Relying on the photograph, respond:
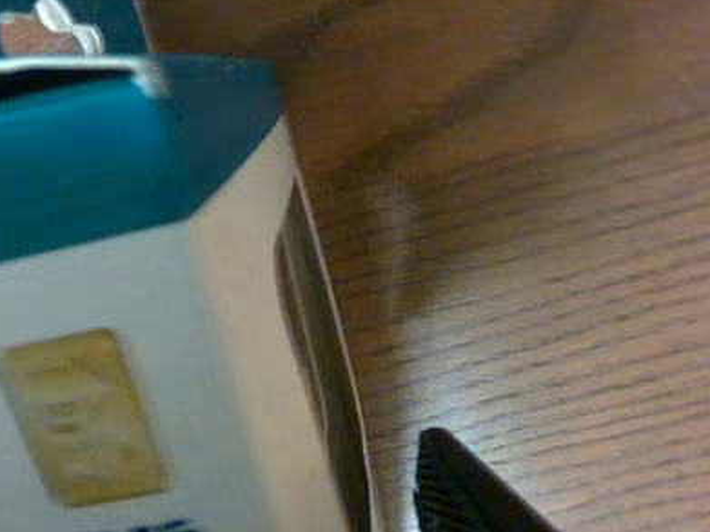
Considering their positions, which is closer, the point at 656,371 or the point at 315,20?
the point at 315,20

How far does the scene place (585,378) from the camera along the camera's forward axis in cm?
12.0

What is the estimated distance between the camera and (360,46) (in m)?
0.10

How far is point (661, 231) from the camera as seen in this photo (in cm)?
11.0

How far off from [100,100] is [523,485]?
120 mm

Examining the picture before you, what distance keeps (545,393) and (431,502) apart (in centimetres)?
4.4

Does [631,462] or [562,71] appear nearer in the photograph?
[562,71]

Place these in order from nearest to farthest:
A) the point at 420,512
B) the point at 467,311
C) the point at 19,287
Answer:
the point at 19,287
the point at 420,512
the point at 467,311

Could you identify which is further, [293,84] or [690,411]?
[690,411]

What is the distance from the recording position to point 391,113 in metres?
0.10

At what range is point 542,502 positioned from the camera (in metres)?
0.13

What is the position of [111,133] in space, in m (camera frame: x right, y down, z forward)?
(-0.016, -0.009, 0.037)

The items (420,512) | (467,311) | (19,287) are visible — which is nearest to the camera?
(19,287)

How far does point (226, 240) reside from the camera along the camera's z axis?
48 millimetres

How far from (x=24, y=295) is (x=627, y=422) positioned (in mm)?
118

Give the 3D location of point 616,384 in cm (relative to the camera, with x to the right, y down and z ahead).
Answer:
(5.1, 2.3, 12.0)

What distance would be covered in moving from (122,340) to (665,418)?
4.54 inches

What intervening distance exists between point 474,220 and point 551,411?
0.04 m

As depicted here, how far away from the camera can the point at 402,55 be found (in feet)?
0.33

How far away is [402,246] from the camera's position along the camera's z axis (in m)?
0.11

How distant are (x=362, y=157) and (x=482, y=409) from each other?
57 millimetres

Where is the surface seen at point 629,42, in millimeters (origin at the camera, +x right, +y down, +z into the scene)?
(44, -37, 100)

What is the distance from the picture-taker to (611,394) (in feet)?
0.40
